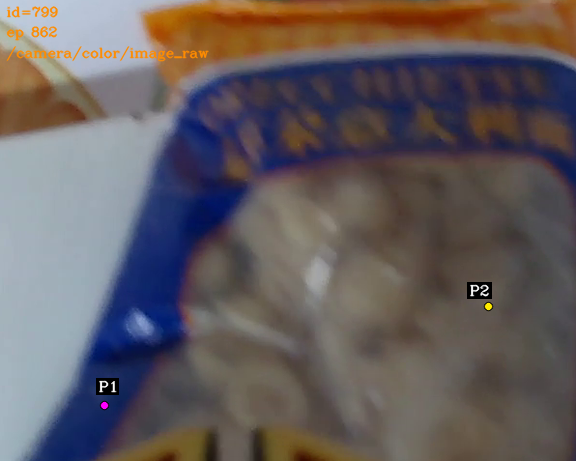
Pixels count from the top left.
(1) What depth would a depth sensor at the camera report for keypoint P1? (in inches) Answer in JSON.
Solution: {"estimate_in": 7.0}
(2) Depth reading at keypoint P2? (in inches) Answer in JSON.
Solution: {"estimate_in": 6.1}
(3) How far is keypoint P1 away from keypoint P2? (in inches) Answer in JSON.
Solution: {"estimate_in": 4.3}
